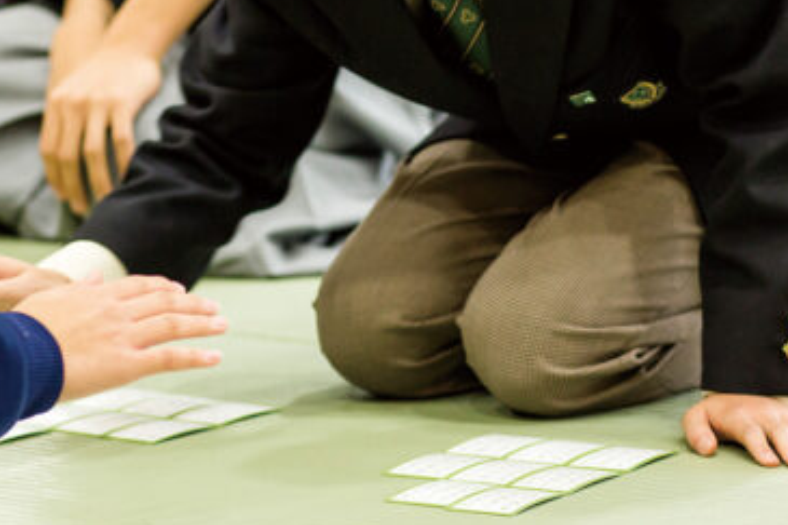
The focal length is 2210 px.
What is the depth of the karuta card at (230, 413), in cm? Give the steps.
Opposite edges: (178, 415), (268, 414)
Actual span ~ 9.8 cm
Span in pixels = sqrt((268 - 178)**2 + (415 - 414)**2) = 90 px
Depth = focal length * actual span / span in pixels = 2210 * 9.8 / 90 = 240.6 cm
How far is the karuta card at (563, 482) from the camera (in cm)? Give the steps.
Opposite edges: (521, 478), (613, 478)
Actual span ~ 8.8 cm
Span in pixels = 613 - 521 = 92 px
Depth = focal length * actual span / span in pixels = 2210 * 8.8 / 92 = 211.4 cm
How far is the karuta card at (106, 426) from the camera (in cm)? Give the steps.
Opposite edges: (60, 431), (142, 416)
Actual span ~ 9.1 cm
Span in pixels = sqrt((142 - 60)**2 + (431 - 416)**2) = 83 px
Depth = focal length * actual span / span in pixels = 2210 * 9.1 / 83 = 242.3 cm
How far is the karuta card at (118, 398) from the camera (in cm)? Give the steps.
Opposite edges: (68, 404), (158, 394)
Actual span ~ 10.3 cm
Span in pixels = sqrt((158 - 68)**2 + (404 - 394)**2) = 91 px
Depth = focal length * actual span / span in pixels = 2210 * 10.3 / 91 = 250.1 cm
